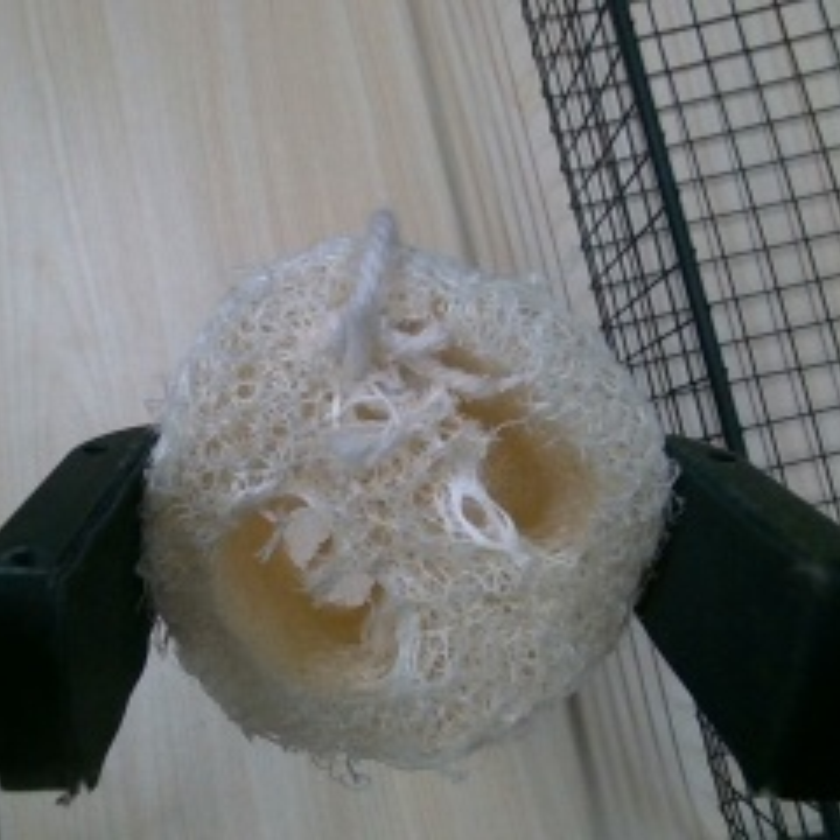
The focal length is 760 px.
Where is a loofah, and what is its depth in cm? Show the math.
Position in the image: (411, 474)
Edge pixels: (287, 742), (501, 282)
Size in the image = √((501 - 287)² + (742 - 282)²) = 507 px
Actual size ≈ 5.6 cm
Distance from the camera = focal length · actual size / size in the image = 760 · 5.6 / 507 = 8.4 cm
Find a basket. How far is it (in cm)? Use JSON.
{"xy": [813, 148], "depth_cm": 23.7}
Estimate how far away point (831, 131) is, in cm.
23.7
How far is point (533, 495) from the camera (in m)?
0.086
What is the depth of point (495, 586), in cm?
8.0
